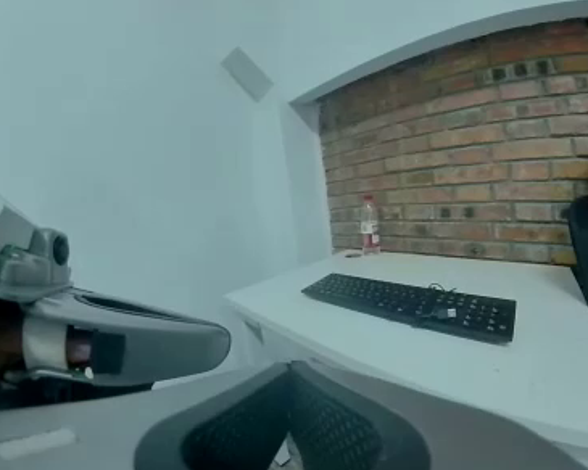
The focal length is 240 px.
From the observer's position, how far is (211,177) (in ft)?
2.935

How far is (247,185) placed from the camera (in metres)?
0.978

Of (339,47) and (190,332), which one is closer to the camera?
(190,332)

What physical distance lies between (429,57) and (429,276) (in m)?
0.708

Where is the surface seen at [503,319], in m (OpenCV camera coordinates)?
(0.330, 0.130, 0.302)

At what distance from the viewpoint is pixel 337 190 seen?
1044mm

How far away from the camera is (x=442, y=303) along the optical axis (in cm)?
39.5

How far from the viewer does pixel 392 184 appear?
853mm

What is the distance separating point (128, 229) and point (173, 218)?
0.158 meters

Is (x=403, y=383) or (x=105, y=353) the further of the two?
(x=403, y=383)

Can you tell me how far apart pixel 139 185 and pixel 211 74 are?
0.536 meters

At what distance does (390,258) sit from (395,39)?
707 millimetres

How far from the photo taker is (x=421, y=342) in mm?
334

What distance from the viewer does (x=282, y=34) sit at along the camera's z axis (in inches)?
34.87

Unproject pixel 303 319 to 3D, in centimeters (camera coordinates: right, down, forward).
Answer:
(1.9, 16.9, 47.0)

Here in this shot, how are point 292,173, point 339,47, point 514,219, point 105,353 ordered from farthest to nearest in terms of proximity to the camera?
point 292,173
point 339,47
point 514,219
point 105,353

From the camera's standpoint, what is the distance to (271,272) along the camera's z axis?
3.448 feet

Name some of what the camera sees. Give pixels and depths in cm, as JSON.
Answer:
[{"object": "keyboard", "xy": [409, 305], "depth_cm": 42.0}]
